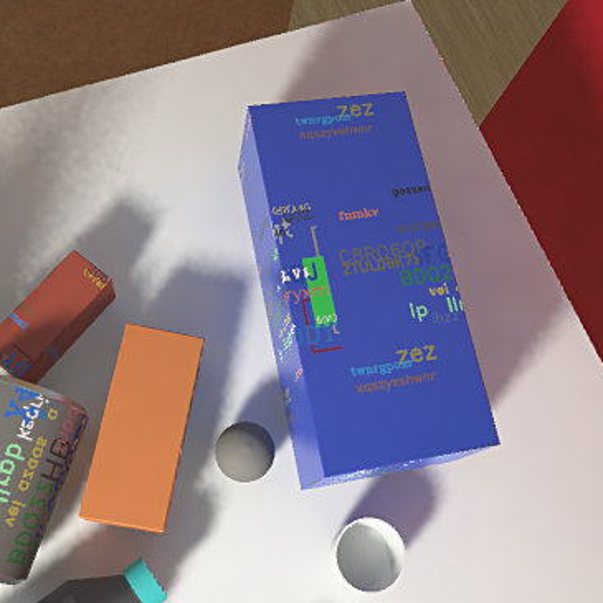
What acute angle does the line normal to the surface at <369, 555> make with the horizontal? 90°
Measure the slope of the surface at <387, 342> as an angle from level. 0°
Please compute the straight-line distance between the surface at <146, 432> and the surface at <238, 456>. 61 millimeters
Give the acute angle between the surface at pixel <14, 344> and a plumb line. 90°
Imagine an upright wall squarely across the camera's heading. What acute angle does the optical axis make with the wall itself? 21°
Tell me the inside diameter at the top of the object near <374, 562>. 44 millimeters
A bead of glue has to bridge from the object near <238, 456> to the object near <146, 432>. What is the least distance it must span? 22 millimeters
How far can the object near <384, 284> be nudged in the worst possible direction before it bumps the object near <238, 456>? 15 millimeters
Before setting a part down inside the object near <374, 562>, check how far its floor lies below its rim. 26 millimeters
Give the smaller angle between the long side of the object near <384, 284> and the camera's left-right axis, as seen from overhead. 78°
